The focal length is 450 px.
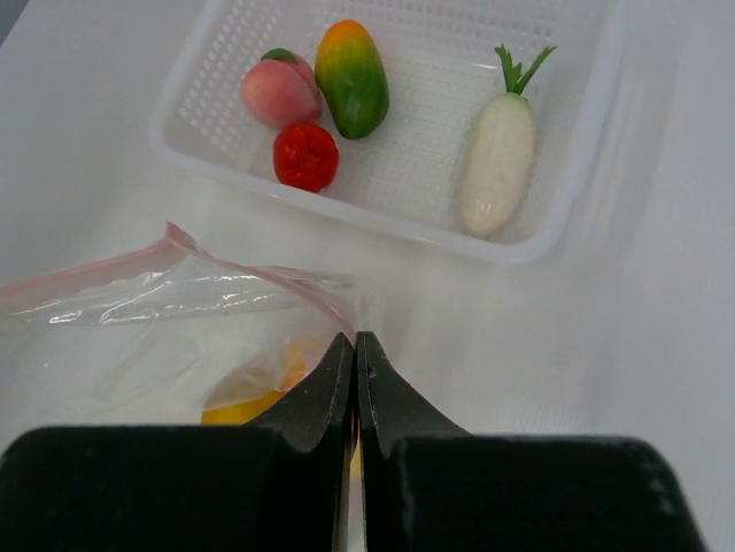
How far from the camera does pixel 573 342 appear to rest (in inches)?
14.91

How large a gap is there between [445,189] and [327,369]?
0.348 m

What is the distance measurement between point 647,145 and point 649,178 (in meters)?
0.034

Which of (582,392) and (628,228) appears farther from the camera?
(628,228)

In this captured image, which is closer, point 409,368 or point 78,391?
point 409,368

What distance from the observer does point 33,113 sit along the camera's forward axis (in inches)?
21.77

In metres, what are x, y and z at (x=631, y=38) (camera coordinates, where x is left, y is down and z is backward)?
(-0.262, -0.240, -0.442)

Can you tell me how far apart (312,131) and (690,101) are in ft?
1.156

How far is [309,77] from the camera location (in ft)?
1.397

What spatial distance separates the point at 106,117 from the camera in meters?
0.531

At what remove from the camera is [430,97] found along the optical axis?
458mm

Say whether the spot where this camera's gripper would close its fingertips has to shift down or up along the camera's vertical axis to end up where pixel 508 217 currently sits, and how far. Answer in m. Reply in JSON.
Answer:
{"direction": "up", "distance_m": 0.071}

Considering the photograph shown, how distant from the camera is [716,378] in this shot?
0.354m

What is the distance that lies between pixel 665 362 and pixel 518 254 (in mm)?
174

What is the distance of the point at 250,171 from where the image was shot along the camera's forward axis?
46.7 centimetres

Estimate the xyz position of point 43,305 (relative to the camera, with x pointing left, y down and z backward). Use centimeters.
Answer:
(33.1, 2.6, -45.4)

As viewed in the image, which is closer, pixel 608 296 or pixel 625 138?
pixel 608 296

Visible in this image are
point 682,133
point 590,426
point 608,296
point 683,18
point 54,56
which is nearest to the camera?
point 590,426

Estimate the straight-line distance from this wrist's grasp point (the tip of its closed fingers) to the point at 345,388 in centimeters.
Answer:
5.2

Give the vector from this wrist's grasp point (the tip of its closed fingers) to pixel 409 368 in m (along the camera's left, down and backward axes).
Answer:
(-0.041, 0.058, -0.248)

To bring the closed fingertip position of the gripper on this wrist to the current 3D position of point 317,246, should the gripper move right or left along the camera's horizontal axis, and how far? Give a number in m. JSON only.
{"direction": "left", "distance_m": 0.045}

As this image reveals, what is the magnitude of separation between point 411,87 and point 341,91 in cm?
8.7

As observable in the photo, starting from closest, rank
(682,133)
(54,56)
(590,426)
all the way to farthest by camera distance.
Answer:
(590,426) → (682,133) → (54,56)

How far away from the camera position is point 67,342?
1.494 feet

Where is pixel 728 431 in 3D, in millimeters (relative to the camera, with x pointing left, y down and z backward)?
(-279, 117, -343)

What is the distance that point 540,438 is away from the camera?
0.113 feet

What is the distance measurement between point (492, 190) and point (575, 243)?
0.325ft
